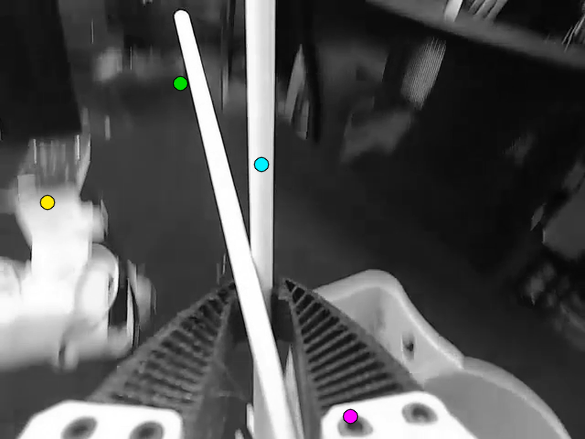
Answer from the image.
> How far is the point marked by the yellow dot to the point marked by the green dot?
About 1569 millimetres, straight-line.
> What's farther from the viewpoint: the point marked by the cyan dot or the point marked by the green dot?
Farther: the point marked by the green dot
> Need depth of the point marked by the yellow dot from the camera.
Around 463 millimetres.
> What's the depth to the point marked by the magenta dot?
About 75 millimetres from the camera.
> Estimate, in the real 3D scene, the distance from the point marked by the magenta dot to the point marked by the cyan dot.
My estimate is 73 millimetres.
